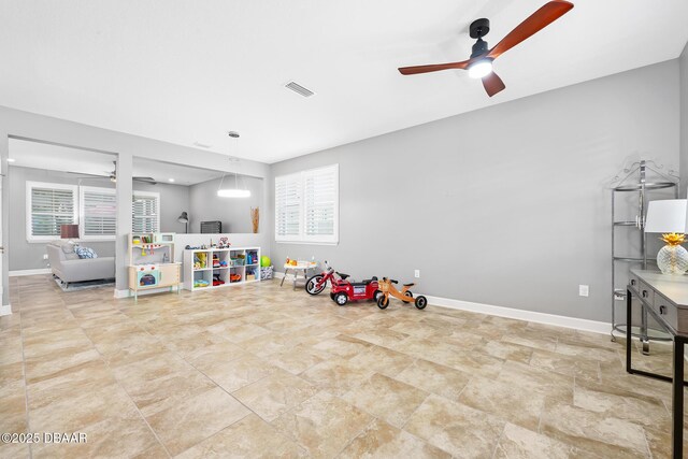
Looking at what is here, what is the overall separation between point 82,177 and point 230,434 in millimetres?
9668

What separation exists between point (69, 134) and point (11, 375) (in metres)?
3.71

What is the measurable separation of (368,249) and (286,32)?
3.52m

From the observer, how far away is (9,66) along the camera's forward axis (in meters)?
2.88

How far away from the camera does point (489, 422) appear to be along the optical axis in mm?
1679

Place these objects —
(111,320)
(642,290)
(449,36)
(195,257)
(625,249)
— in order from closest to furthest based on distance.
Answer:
1. (642,290)
2. (449,36)
3. (625,249)
4. (111,320)
5. (195,257)

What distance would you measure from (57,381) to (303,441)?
6.75ft

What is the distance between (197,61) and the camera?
9.30 feet

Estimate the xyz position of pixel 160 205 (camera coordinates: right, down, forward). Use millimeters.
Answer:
(-6288, -811, 9609)

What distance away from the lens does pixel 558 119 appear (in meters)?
3.36

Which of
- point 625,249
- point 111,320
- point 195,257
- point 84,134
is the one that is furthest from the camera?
point 195,257

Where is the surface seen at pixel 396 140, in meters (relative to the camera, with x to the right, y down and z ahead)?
(0.89, -1.52, 4.77)

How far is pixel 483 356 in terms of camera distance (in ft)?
8.36

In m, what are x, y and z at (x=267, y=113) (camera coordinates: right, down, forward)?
(-1.11, -1.68, 4.04)

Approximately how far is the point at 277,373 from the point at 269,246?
503 cm

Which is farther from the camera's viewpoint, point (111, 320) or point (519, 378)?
point (111, 320)

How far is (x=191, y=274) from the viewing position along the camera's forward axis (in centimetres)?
536

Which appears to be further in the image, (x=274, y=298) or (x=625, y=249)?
(x=274, y=298)

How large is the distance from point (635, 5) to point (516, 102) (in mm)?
1496

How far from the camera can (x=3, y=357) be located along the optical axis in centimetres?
252

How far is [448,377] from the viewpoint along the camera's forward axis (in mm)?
2174

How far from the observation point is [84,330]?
3.21 meters

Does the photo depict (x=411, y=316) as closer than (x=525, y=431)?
No
